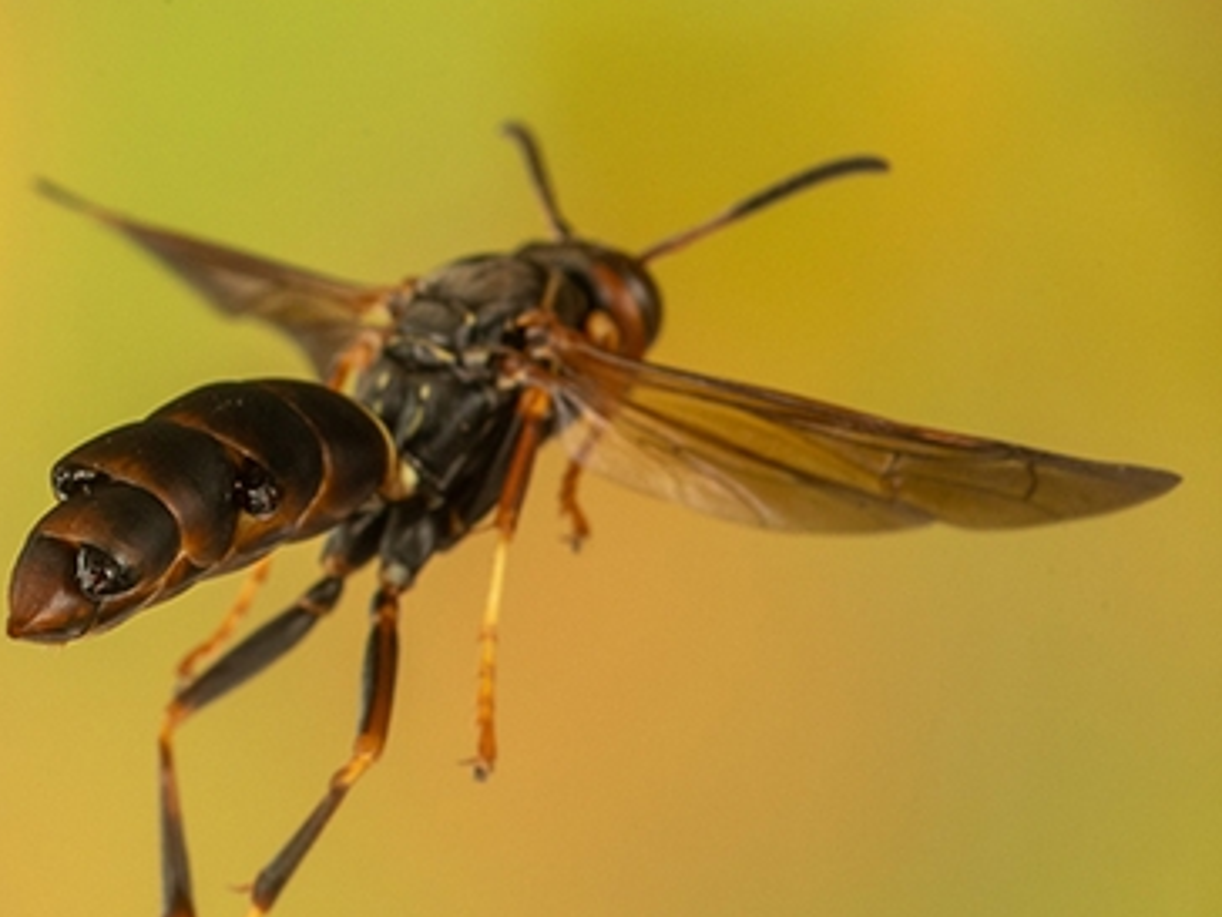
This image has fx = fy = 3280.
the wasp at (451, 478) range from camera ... 7.0 centimeters
